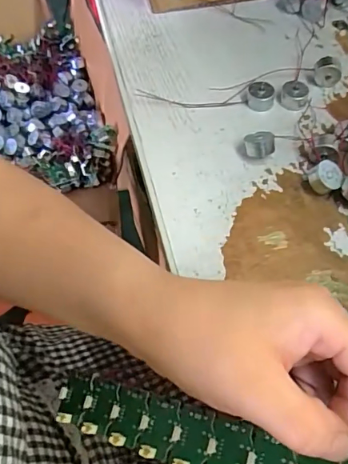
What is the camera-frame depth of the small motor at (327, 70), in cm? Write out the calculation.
Opposite edges: (328, 56), (328, 88)
Real span across the view: about 2.9 cm
Apparent span = 88 - 56 = 32 px
Focal length: about 450 px
Depth = focal length * real span / apparent span = 450 * 2.9 / 32 = 40.8 cm
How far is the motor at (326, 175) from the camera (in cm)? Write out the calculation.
Opposite edges: (310, 186), (340, 168)
Real span across the view: about 2.7 cm
Apparent span = sqrt((340 - 310)^2 + (186 - 168)^2) = 35 px
Depth = focal length * real span / apparent span = 450 * 2.7 / 35 = 34.7 cm
